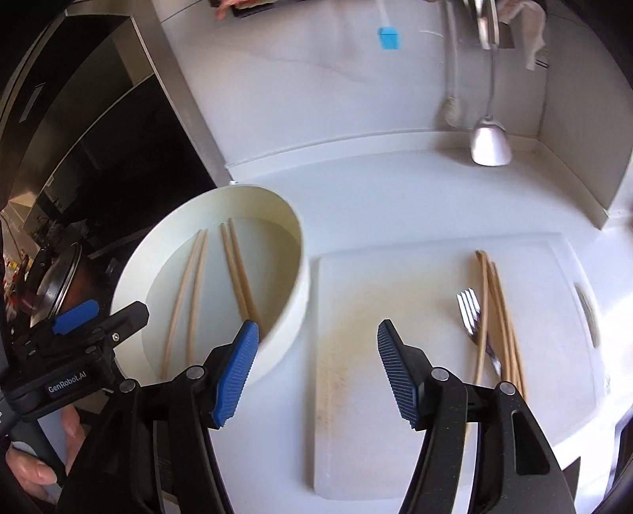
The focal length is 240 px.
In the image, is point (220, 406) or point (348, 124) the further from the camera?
point (348, 124)

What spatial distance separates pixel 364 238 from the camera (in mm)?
311

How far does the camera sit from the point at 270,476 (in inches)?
6.77

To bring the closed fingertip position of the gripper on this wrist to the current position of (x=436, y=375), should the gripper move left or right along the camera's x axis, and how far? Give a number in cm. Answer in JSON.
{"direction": "right", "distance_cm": 4.0}

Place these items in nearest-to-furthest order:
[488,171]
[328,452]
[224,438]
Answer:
[328,452]
[224,438]
[488,171]

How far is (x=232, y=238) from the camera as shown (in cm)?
33.2

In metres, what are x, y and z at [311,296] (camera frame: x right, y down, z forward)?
(-0.008, 0.031, 0.279)

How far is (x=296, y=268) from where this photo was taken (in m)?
0.28

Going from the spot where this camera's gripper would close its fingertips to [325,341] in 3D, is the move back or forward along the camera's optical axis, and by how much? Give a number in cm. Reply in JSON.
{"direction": "forward", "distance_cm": 10.9}

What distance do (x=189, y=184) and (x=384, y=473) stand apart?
0.51 metres

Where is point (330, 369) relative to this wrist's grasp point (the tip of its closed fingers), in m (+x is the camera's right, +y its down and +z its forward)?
(0.011, 0.059, 0.091)

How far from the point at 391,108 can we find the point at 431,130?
9.6 cm

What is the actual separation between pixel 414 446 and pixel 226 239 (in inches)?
13.43

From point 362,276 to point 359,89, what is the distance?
0.33 m

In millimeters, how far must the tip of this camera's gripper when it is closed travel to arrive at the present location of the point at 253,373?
102

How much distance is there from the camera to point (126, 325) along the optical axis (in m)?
0.12

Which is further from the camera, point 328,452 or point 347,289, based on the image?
point 347,289

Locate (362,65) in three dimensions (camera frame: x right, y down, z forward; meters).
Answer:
(0.075, -0.345, 0.299)

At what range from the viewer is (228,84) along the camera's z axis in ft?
1.02

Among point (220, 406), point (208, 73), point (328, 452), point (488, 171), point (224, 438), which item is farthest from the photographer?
point (488, 171)

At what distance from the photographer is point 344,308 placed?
0.25 m

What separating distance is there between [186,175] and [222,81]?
0.18m

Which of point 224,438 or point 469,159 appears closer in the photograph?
point 224,438

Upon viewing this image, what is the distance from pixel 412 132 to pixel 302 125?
21.4 centimetres

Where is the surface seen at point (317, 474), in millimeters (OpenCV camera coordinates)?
(-1, 187, 164)

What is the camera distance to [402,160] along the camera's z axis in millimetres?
401

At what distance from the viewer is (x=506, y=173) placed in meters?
0.34
